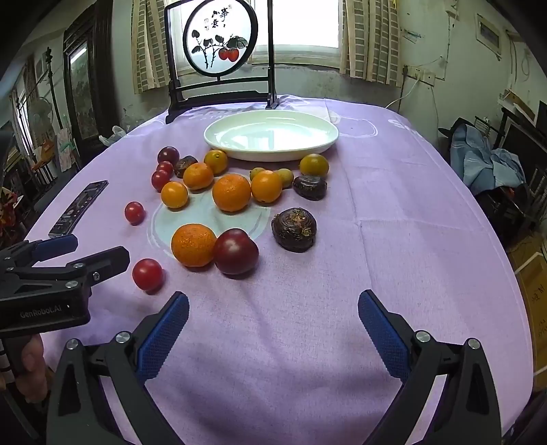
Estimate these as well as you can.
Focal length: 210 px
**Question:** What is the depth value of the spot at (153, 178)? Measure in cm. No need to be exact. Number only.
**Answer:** 27

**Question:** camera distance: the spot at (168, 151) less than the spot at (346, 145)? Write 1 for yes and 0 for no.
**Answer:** 1

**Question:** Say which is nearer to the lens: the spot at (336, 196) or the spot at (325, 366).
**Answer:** spot at (325, 366)

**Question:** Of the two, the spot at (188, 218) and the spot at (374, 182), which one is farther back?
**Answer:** spot at (374, 182)

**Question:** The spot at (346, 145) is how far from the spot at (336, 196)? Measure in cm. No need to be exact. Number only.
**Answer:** 17

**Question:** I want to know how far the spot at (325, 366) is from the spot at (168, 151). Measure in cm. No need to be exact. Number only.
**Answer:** 38

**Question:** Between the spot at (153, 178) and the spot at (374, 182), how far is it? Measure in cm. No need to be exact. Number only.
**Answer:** 33

